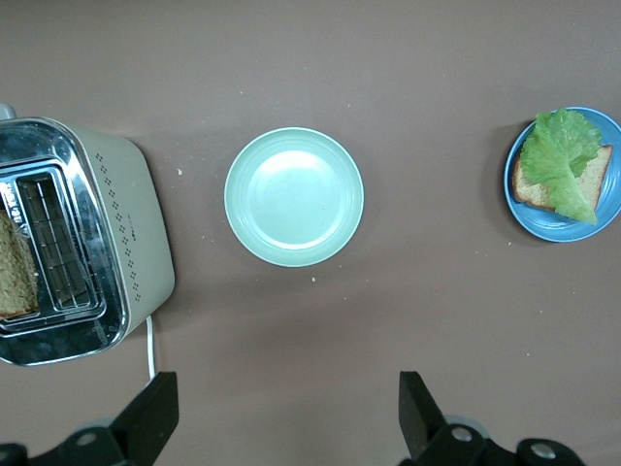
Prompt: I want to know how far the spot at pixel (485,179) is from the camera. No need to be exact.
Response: 0.57 metres

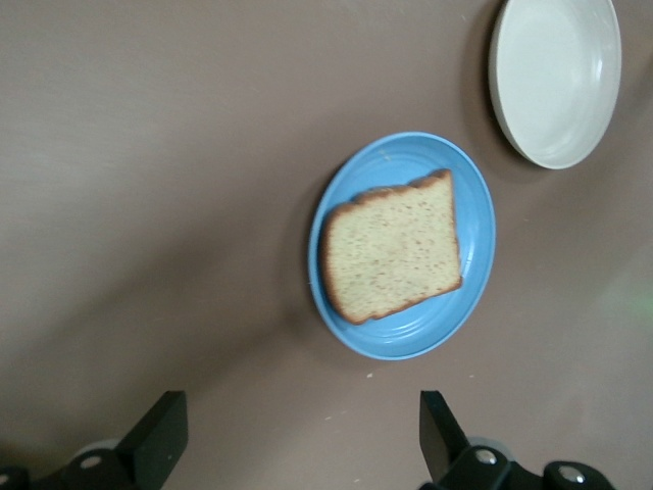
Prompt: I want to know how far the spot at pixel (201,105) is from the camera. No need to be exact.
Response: 0.27 metres

